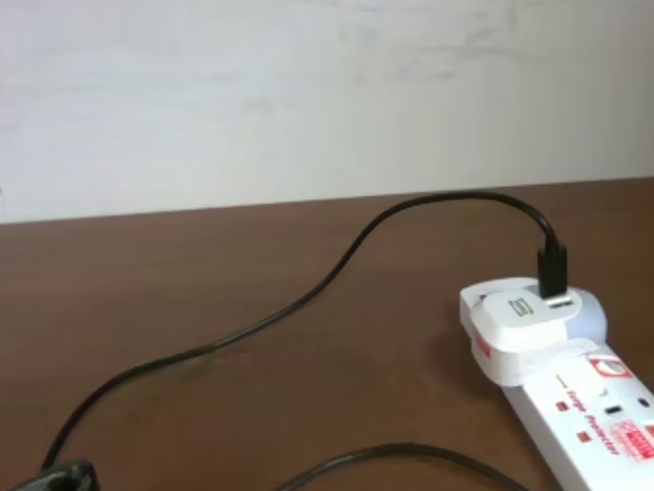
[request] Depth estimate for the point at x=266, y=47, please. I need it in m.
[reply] 0.570 m.
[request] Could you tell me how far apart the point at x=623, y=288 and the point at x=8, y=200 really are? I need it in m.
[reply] 0.567 m.
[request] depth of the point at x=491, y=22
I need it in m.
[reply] 0.547 m.
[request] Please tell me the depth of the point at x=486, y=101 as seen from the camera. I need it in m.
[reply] 0.579 m.
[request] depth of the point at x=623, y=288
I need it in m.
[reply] 0.435 m.
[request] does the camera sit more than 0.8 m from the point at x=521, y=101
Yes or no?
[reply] No.
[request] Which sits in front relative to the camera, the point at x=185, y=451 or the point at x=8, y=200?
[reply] The point at x=185, y=451.
